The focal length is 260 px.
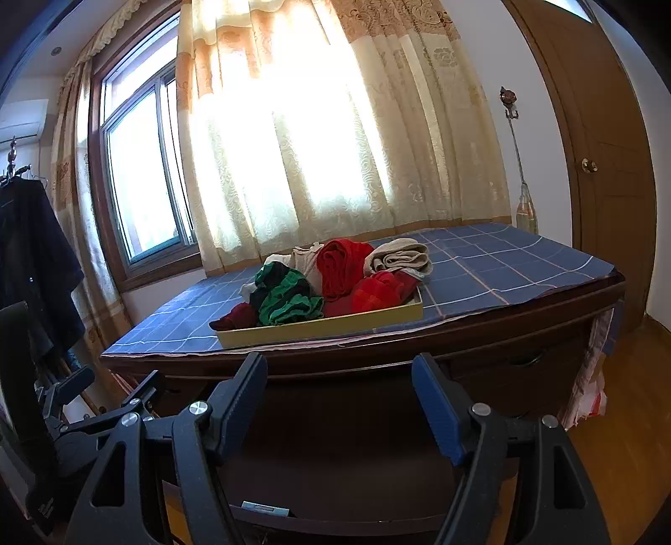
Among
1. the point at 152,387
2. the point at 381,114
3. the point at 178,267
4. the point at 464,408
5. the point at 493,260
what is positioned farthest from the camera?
the point at 178,267

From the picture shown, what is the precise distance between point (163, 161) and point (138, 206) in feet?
1.114

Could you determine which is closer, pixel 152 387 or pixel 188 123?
pixel 152 387

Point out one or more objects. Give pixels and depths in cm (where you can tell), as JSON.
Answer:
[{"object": "door", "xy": [604, 168]}, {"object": "desk", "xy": [420, 348]}, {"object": "tray", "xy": [319, 329], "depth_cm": 33.4}, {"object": "open drawer", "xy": [336, 520]}, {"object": "underwear", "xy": [336, 277], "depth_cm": 38.4}]

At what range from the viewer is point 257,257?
0.924 m

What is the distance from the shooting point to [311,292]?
0.398 meters

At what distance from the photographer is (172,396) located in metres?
0.499

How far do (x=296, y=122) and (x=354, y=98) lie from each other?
0.201 m

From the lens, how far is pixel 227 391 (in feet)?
0.276

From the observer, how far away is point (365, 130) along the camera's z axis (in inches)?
27.12

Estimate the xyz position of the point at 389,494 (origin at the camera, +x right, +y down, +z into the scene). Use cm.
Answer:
(6.4, 25.6, 24.1)

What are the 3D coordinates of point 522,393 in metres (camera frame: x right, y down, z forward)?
(0.324, 0.184, 0.338)

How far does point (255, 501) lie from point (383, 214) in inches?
32.03

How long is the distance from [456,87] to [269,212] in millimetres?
769

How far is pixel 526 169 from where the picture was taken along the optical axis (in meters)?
0.680

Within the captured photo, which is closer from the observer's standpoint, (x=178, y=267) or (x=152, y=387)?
(x=152, y=387)

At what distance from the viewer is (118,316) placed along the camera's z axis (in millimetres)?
1096

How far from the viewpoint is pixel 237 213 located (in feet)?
2.786
